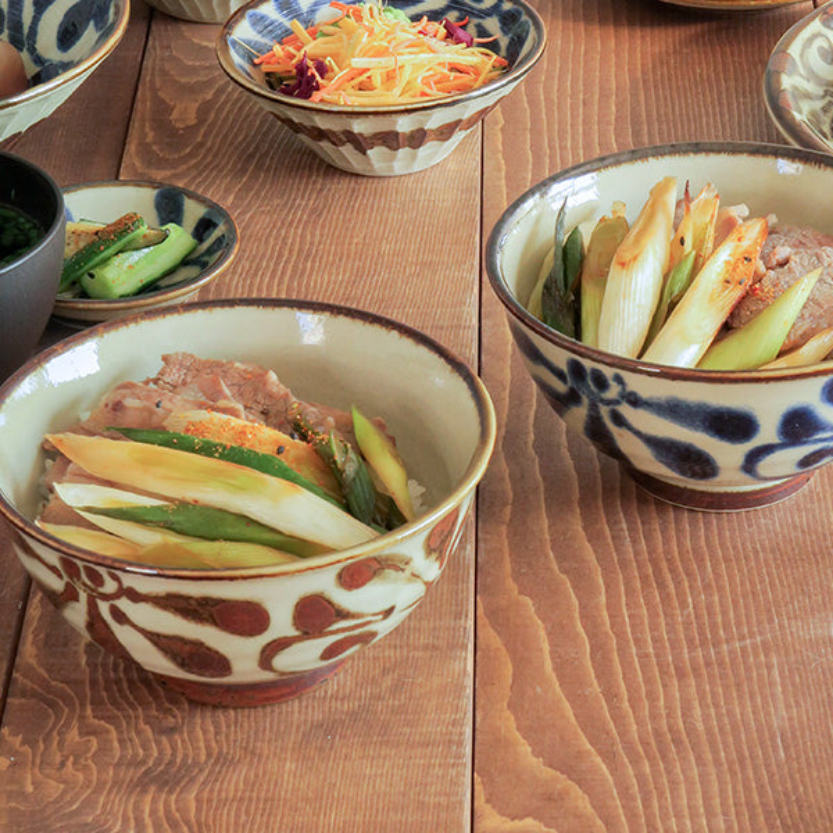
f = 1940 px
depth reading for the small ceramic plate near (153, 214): 81cm
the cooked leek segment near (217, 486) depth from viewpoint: 57cm
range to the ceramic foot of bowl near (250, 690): 59cm
